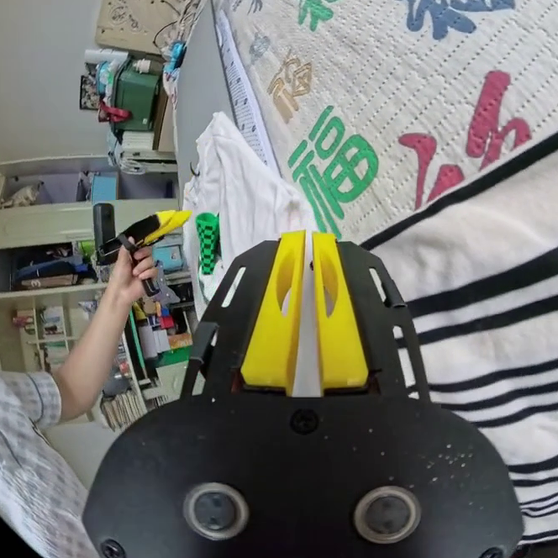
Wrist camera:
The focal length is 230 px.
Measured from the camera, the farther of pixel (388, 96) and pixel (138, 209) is pixel (138, 209).
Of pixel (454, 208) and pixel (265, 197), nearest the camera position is pixel (454, 208).
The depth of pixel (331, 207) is 0.207 m.
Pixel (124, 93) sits 1.131 m from the camera.
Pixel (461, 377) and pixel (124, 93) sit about 2.070 m from each other.
